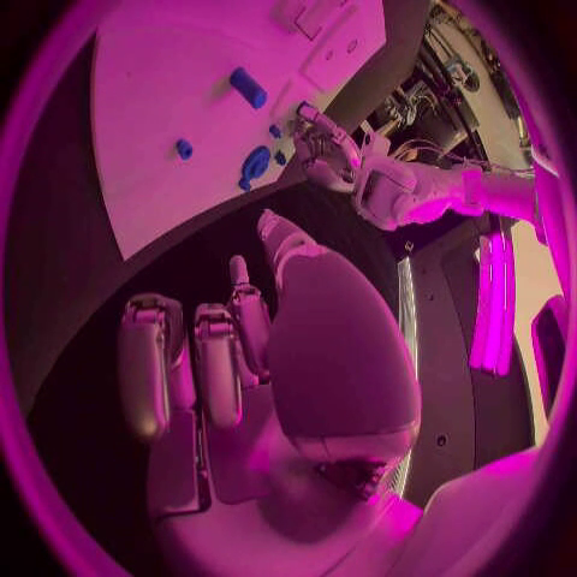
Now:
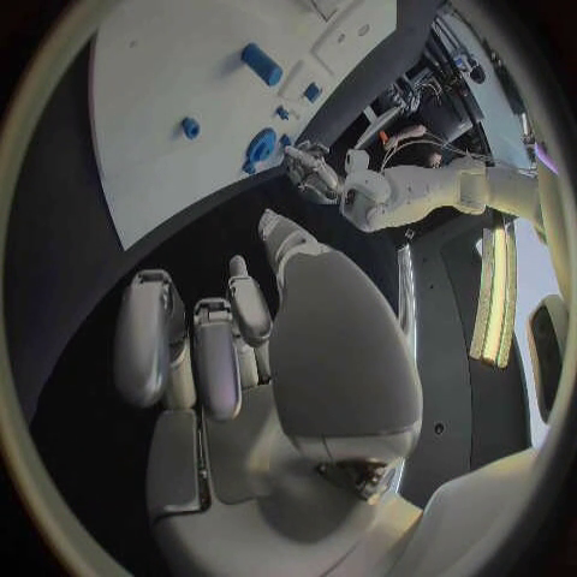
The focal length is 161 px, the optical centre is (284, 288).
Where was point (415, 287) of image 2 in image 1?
[415, 299]
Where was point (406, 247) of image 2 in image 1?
[406, 259]
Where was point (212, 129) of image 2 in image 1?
[205, 149]
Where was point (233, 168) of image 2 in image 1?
[229, 184]
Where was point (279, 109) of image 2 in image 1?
[272, 128]
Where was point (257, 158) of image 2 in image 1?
[252, 174]
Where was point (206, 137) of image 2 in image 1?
[200, 157]
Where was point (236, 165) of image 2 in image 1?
[232, 181]
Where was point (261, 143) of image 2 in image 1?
[255, 160]
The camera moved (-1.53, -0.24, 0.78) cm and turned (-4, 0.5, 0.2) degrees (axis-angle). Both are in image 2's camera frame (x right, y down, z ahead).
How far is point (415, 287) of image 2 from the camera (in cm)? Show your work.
Match in image 1: (415, 299)
Lens distortion: too large to triangulate
Depth by eye ≈ 163.0 cm
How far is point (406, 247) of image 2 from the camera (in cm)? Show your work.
Match in image 1: (406, 259)
Lens distortion: too large to triangulate
Depth by eye ≈ 207.0 cm
